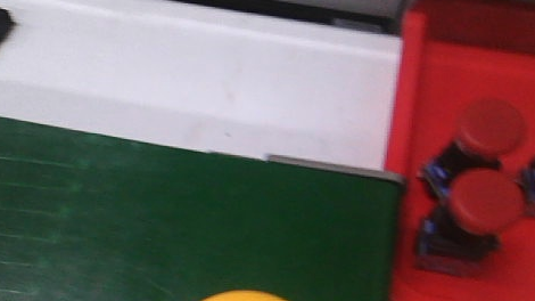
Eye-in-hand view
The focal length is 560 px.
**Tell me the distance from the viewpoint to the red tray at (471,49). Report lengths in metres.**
0.429 m

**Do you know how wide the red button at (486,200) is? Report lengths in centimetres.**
3.7 cm

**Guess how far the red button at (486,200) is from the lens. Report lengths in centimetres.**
28.8 cm

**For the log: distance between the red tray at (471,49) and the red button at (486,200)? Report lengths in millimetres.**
192 mm

